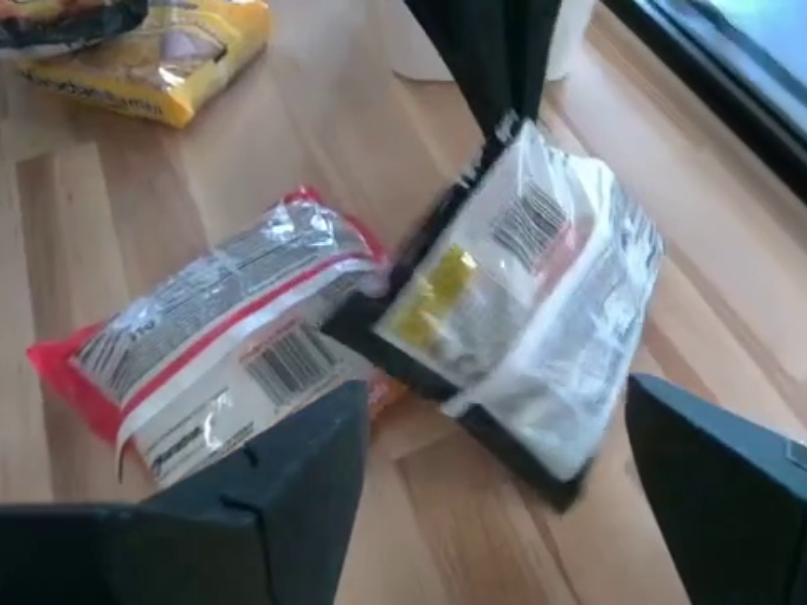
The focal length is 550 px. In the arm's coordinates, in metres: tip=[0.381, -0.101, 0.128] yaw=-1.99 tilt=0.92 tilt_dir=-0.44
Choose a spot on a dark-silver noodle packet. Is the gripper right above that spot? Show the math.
Dark-silver noodle packet: at (533, 311)
Going straight down, the gripper lands at: (471, 526)
Gap right in the picture: about 0.023 m
Gap up in the picture: about 0.068 m
Picture right, in the arm's axes = (cos(yaw), sin(yaw)) = (cos(-1.99), sin(-1.99)) = (-0.407, -0.913)
Picture up, in the arm's axes = (-sin(yaw), cos(yaw)) = (0.913, -0.407)
Move = gap right * picture right + gap up * picture up = 0.023 * (-0.407, -0.913) + 0.068 * (0.913, -0.407) = (0.053, -0.049) m
Goal = tip + move = (0.381, -0.101) + (0.053, -0.049) = (0.434, -0.150) m
Length of the move = sqrt(0.053^2 + (-0.049)^2) = 0.072 m
Lined up (within 0.02 m)? 0.072 >= 0.02, so no
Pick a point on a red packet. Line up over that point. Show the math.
Red packet: at (214, 328)
Going straight down, the gripper lands at: (471, 526)
Gap right in the picture: about -0.105 m
Gap up in the picture: about 0.067 m
Picture right, in the arm's axes = (cos(yaw), sin(yaw)) = (cos(-1.99), sin(-1.99)) = (-0.407, -0.913)
Picture up, in the arm's axes = (-sin(yaw), cos(yaw)) = (0.913, -0.407)
Move = gap right * picture right + gap up * picture up = -0.105 * (-0.407, -0.913) + 0.067 * (0.913, -0.407) = (0.104, 0.069) m
Goal = tip + move = (0.381, -0.101) + (0.104, 0.069) = (0.485, -0.032) m
Length of the move = sqrt(0.104^2 + 0.069^2) = 0.125 m
Lined up before moving (within 0.02 m)? 0.125 >= 0.02, so no
